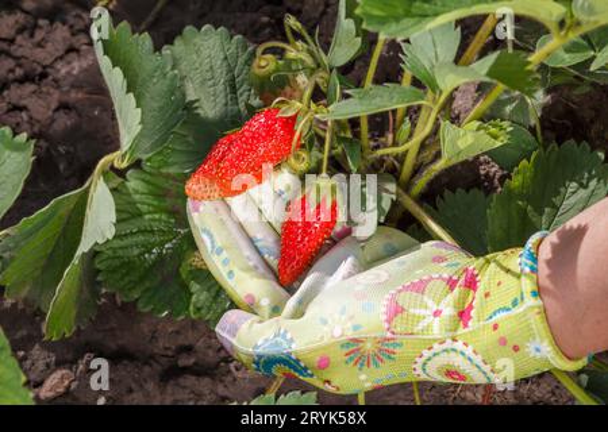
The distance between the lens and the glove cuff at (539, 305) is 68.2 centimetres.
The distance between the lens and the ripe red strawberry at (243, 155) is 76.4 centimetres.
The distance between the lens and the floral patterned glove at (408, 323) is 72.1 centimetres.
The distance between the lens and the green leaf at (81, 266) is 80.1 centimetres.
